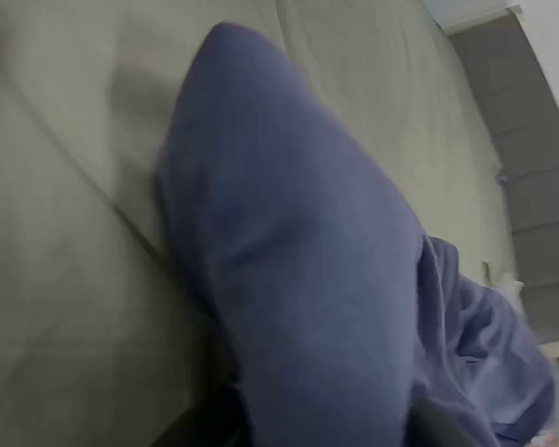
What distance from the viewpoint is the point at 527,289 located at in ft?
2.783

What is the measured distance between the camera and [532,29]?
1.167 metres

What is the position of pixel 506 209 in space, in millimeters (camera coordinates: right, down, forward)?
(643, -34, 932)

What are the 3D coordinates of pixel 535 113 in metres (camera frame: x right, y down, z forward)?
(0.782, -0.332, 0.932)

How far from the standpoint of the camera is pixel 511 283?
2.569 ft

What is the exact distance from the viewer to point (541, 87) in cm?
93.3

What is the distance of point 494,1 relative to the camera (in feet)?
3.533

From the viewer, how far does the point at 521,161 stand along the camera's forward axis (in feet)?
3.050

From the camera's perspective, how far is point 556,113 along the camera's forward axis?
89.2 centimetres

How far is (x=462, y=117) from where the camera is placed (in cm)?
75.9

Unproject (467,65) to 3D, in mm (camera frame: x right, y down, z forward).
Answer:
(642, -546, 1098)

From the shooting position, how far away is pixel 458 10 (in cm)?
114.6
